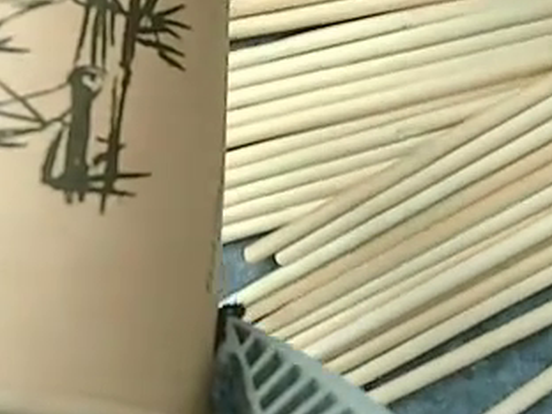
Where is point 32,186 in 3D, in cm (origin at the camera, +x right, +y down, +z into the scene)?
(-2.8, -0.2, 9.1)

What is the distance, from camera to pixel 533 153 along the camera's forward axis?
234 mm

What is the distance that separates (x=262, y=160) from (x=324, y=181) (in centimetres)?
2.1

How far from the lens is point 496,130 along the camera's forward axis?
0.768ft

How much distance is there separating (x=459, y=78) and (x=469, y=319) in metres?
0.074

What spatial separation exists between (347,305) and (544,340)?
0.197 feet

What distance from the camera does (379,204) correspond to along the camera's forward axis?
246mm

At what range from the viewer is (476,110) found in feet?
0.775

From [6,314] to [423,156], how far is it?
0.175 meters

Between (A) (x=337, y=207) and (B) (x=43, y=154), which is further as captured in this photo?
(A) (x=337, y=207)

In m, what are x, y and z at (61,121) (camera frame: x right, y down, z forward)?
(-0.026, -0.010, 0.096)

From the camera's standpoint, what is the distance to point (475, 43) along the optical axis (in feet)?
0.765

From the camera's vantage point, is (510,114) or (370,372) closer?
(510,114)

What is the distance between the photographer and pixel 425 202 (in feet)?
0.800

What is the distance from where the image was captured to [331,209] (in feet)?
0.819

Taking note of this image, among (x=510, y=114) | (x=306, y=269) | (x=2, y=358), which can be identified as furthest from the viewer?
(x=306, y=269)

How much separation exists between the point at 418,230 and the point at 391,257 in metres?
0.012

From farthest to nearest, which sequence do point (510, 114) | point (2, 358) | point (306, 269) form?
1. point (306, 269)
2. point (510, 114)
3. point (2, 358)

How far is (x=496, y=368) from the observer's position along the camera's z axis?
255 millimetres

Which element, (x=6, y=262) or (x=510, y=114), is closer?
(x=6, y=262)

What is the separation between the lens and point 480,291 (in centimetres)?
24.9

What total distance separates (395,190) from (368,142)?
17mm

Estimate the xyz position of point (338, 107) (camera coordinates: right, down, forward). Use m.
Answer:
(0.019, -0.030, 0.244)
